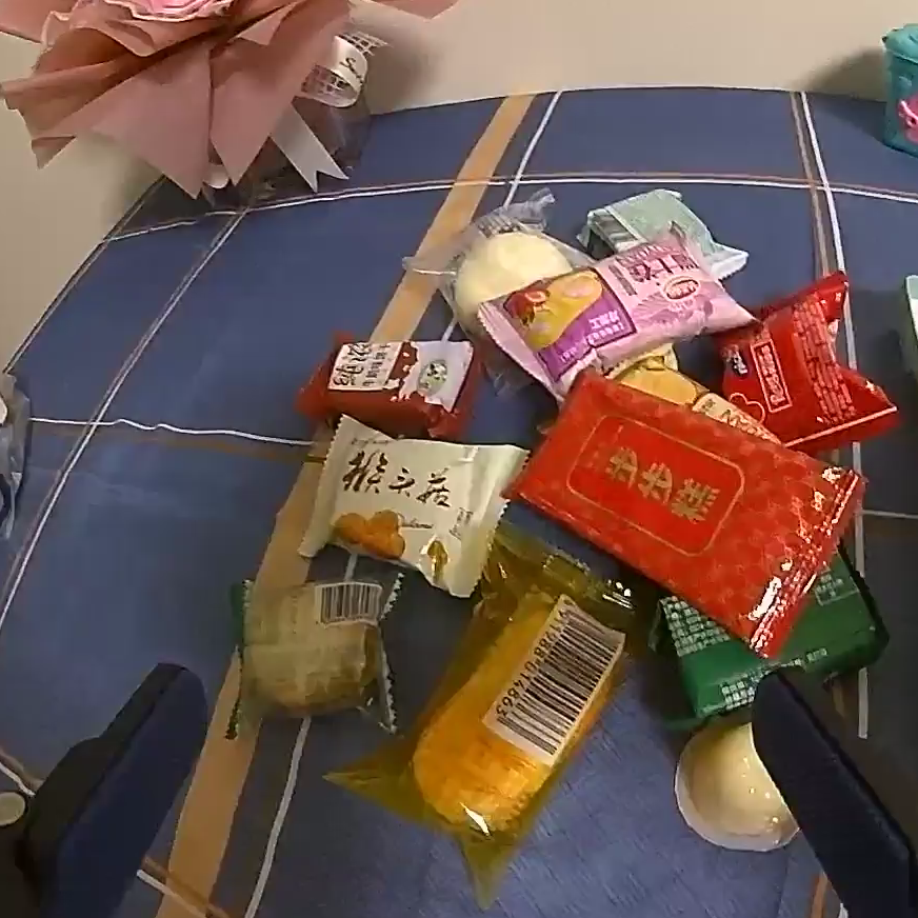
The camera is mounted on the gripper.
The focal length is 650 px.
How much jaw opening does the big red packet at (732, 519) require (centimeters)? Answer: 5.4 cm
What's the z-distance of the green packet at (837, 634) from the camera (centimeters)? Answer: 17.4 cm
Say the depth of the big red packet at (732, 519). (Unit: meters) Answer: 0.182 m
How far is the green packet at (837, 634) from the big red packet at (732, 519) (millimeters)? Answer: 51 mm
